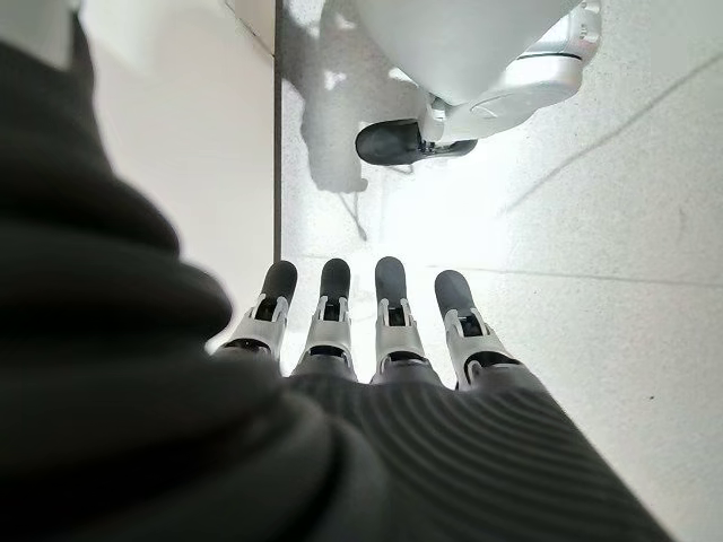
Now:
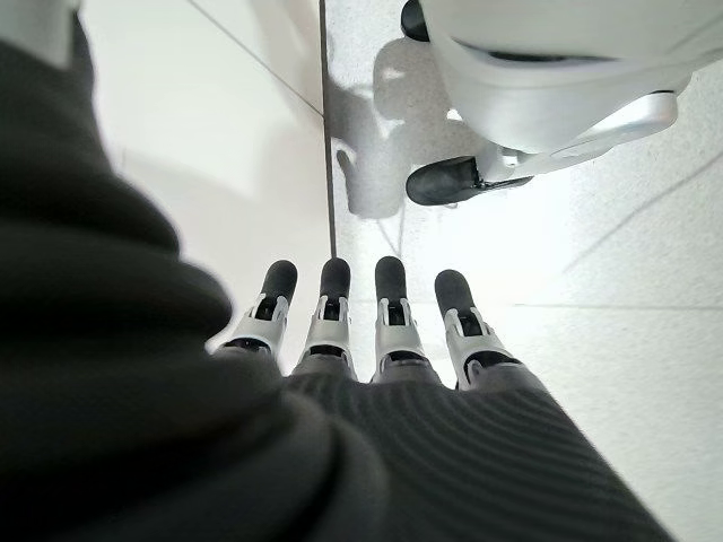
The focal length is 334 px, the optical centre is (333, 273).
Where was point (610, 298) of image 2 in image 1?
[526, 264]
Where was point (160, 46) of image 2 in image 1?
out of view
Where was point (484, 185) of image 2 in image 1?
[427, 150]
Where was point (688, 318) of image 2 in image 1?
[589, 286]
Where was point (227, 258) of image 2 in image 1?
[158, 189]
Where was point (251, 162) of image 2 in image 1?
[188, 89]
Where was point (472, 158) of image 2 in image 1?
[416, 121]
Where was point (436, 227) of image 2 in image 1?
[381, 188]
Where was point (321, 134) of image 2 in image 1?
[270, 76]
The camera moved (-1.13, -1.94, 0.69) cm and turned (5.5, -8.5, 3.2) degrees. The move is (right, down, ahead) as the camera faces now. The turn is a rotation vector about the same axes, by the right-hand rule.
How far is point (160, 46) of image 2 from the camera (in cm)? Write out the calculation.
Same point in image 1: out of view, so can't triangulate
Depth by eye ≈ 21.0 cm
